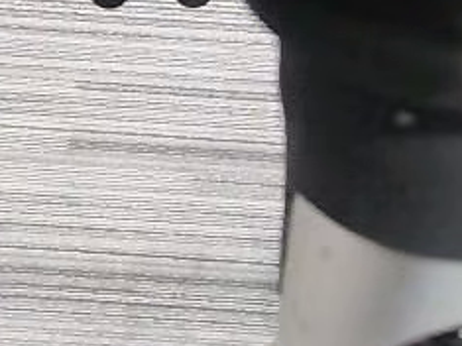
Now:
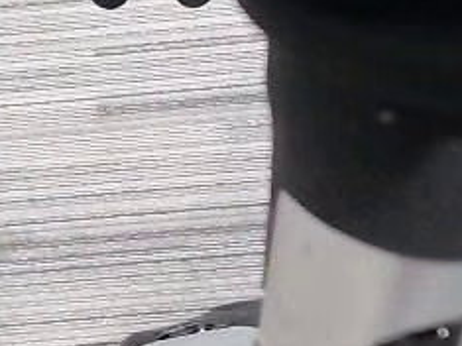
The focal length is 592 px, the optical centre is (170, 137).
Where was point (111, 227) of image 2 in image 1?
[63, 260]
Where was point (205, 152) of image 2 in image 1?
[168, 200]
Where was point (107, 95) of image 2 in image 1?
[80, 129]
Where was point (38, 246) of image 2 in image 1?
out of view
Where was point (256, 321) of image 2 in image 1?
out of view
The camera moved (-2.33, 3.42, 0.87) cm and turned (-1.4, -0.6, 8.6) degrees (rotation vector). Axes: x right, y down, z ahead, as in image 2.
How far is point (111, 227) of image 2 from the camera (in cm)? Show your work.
Same point in image 1: (63, 260)
Lens distortion: small
Corrected for the turn = (63, 260) rotated by (1.4, 0.6, -8.6) degrees = (88, 259)
Shift in y = 259 − 227 = 32 px
Pixels from centre = 259 − 137 = 122 px
Depth = (focal length × move down − pixels from centre × move ahead) ÷ shift = (592 × 3.42 − 122 × 0.87) ÷ 32 = (2024.64 − 106.14) ÷ 32 = 1918.5 ÷ 32 = 60.0 cm
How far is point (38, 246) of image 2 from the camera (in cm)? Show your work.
Same point in image 1: out of view, so can't triangulate
Depth ≈ 59.4 cm
